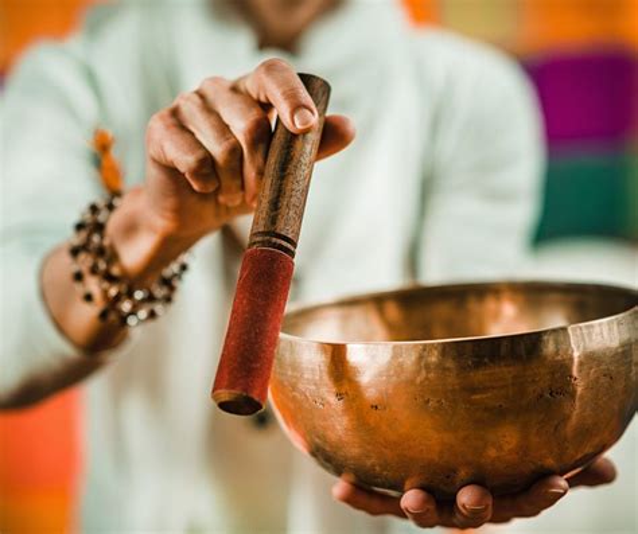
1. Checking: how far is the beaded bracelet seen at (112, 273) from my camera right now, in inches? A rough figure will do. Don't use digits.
thirty-seven inches
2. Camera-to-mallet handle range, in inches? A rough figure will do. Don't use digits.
twenty-eight inches
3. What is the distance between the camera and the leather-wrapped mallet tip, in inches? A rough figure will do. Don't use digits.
twenty-five inches
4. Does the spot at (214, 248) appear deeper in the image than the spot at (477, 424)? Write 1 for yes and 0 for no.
1
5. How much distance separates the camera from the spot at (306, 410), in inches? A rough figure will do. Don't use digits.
twenty-nine inches
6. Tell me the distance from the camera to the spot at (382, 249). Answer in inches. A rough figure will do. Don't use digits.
fifty-one inches
